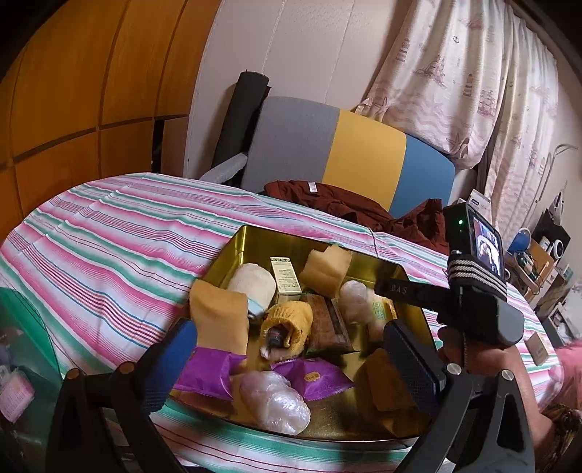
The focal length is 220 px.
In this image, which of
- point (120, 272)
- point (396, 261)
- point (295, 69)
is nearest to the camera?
point (120, 272)

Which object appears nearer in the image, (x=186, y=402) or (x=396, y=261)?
(x=186, y=402)

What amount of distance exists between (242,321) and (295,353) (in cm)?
5.8

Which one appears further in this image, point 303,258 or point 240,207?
point 240,207

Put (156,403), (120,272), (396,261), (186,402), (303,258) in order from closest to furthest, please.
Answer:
(156,403)
(186,402)
(120,272)
(303,258)
(396,261)

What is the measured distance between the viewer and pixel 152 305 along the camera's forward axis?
236 millimetres

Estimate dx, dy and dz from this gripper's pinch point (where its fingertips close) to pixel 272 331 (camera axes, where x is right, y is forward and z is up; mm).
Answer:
(-15, 64, -35)

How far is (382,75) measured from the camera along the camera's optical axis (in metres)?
0.875

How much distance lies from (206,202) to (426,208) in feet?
3.043

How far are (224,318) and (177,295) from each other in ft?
0.383

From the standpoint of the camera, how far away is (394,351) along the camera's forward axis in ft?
0.304

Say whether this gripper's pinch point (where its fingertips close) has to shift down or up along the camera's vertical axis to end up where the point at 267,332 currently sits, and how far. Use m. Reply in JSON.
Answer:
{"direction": "down", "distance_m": 0.038}

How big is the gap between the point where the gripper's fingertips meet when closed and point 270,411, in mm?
92

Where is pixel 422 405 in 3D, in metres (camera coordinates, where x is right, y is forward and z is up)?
(0.052, 0.060, -0.059)

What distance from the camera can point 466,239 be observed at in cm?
13.8

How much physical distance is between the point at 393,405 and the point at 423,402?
138 millimetres

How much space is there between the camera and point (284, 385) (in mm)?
165

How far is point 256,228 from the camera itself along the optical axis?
34.7 cm

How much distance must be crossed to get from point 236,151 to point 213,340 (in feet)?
3.594

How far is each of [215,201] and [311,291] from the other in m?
0.330

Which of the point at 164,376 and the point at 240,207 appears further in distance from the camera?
the point at 240,207

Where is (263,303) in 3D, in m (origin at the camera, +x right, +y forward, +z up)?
(-0.029, 0.246, -0.055)

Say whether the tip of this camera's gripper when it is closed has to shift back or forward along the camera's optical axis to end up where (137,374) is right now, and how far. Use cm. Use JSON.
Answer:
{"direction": "back", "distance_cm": 7.0}

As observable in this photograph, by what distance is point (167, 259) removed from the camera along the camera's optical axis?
0.308 m

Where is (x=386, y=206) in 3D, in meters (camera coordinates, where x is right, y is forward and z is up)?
(0.504, 1.054, 0.246)

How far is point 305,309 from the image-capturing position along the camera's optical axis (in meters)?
0.219

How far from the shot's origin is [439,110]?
847mm
